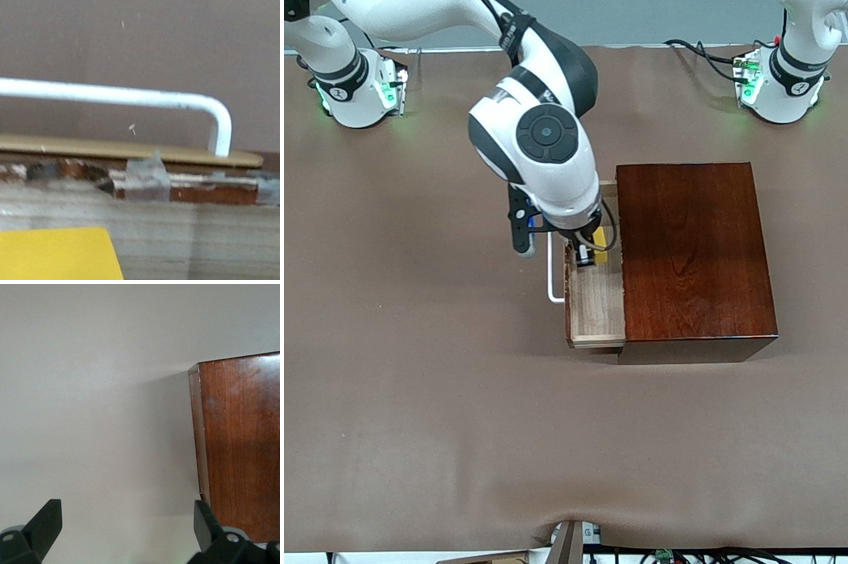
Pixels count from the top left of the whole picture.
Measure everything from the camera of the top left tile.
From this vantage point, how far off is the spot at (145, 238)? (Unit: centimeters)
Approximately 26.6cm.
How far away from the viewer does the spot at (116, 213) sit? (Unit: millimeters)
Approximately 259mm.
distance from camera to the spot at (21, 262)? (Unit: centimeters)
Approximately 15.0cm.
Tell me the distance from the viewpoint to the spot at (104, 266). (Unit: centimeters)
Approximately 15.3cm.
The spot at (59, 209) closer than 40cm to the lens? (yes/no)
Yes.
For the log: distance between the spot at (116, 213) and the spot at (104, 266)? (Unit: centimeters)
Approximately 10.7cm.
